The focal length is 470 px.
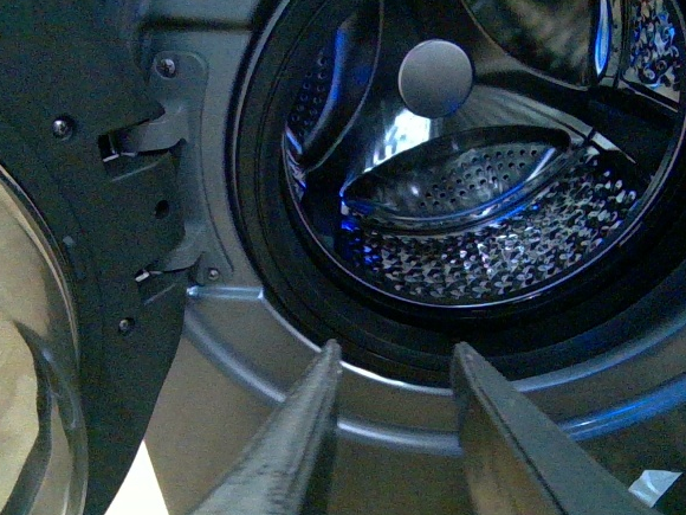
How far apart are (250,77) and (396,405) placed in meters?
0.28

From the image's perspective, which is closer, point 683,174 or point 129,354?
point 129,354

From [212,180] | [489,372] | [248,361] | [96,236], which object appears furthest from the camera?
[248,361]

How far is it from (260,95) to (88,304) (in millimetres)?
142

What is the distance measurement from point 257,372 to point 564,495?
12.78 inches

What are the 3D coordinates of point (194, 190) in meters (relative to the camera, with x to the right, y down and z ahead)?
(-0.091, -0.041, 0.290)

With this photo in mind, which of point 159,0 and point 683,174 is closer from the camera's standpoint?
point 159,0

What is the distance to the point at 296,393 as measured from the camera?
78 millimetres

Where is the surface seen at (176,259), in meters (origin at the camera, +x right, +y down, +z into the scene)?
(-0.104, 0.002, 0.296)

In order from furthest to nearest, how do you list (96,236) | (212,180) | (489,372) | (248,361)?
(248,361) → (212,180) → (96,236) → (489,372)

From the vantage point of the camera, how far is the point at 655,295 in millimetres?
369

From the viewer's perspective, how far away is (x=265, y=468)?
63 millimetres

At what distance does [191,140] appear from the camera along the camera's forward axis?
0.28 metres

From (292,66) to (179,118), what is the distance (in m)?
0.07

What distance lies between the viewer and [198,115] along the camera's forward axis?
0.885 feet

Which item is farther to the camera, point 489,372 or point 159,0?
point 159,0

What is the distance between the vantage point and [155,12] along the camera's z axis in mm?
244

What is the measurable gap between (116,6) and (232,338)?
0.714 feet

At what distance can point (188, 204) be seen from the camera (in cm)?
29.4

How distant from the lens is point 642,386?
37.3cm

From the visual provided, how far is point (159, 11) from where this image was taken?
9.59 inches

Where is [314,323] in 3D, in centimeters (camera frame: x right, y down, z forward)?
(-2.2, 5.0, 35.3)

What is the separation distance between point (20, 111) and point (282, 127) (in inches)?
5.41
